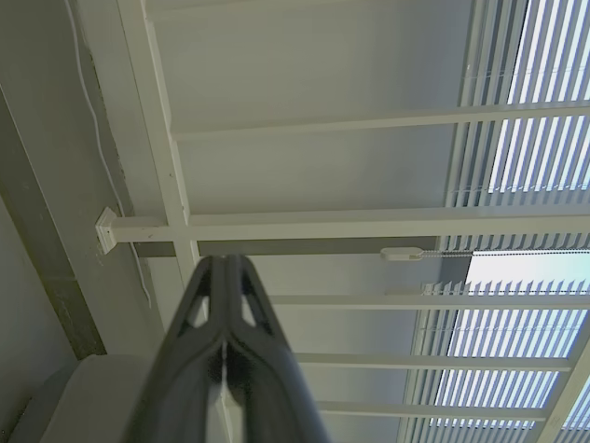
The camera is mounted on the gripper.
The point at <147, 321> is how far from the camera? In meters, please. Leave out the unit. 1.100
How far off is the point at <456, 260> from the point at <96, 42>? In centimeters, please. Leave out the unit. 88.6
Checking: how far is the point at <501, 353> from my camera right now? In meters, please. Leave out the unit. 1.152
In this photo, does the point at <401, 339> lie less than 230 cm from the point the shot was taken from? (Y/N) Y
